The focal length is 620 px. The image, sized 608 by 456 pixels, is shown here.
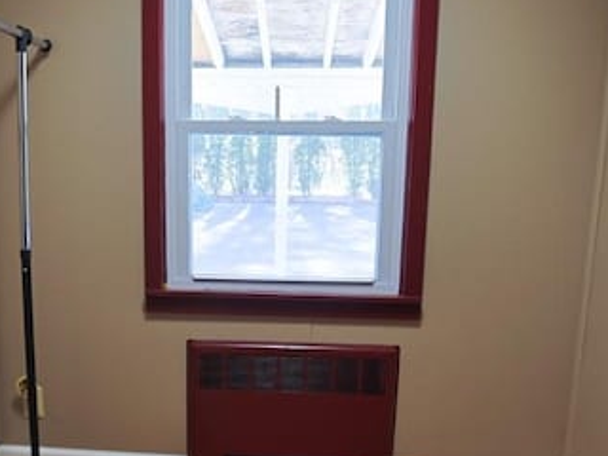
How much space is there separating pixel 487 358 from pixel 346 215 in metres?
0.76

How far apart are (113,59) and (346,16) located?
88 centimetres

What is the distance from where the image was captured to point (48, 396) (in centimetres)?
236

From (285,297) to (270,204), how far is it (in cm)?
36

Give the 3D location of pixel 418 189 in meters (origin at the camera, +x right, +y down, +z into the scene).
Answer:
(0.40, -0.13, 2.37)

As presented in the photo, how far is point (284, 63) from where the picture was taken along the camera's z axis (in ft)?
7.86

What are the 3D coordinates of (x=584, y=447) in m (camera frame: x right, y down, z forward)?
(1.02, 0.82, 2.40)

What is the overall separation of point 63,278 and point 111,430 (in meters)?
0.65

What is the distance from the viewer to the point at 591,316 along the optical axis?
94.7 inches

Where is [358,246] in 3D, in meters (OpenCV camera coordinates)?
(0.20, 0.08, 2.48)

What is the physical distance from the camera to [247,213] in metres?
2.43

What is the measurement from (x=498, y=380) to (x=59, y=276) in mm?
1749

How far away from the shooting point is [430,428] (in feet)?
8.10

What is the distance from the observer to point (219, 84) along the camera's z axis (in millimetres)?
2389

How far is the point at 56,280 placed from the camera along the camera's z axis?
233 cm

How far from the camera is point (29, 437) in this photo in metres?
2.33

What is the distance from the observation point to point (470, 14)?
234 centimetres

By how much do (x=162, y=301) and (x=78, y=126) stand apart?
736 millimetres
